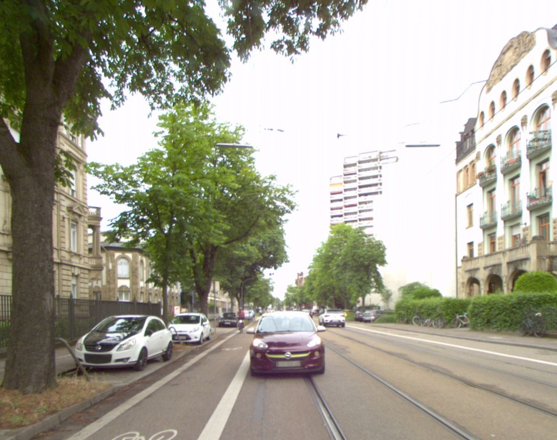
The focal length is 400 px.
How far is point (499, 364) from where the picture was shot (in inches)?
418

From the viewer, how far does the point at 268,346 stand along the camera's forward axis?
27.4ft

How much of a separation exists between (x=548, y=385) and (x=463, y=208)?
3337cm

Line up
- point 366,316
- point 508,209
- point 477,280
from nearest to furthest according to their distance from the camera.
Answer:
point 508,209 < point 477,280 < point 366,316

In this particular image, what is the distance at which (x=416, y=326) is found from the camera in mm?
30263

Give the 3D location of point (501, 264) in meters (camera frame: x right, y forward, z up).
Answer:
(15.56, 27.76, -3.09)

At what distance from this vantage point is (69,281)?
92.1 feet

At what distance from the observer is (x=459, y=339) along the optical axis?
1897cm

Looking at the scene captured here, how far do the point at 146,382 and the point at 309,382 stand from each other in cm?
407

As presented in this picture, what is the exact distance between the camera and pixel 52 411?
19.5 feet

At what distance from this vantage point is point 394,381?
8.24m

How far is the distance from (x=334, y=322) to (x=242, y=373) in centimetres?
2089

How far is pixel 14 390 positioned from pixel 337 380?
20.0 feet

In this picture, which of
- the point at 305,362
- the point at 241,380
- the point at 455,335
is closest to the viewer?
the point at 305,362

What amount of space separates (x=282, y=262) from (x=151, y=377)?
44070mm

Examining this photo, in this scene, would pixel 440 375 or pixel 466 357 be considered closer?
pixel 440 375

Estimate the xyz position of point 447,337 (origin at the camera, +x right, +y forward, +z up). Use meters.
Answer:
(8.94, 20.16, -6.08)

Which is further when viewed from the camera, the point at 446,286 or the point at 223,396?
the point at 446,286

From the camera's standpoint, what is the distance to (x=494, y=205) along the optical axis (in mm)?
32671

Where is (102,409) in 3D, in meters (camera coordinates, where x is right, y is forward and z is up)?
(-3.17, 6.81, -3.37)

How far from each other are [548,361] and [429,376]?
490 centimetres

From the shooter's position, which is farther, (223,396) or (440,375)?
(440,375)

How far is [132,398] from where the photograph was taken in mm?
7524
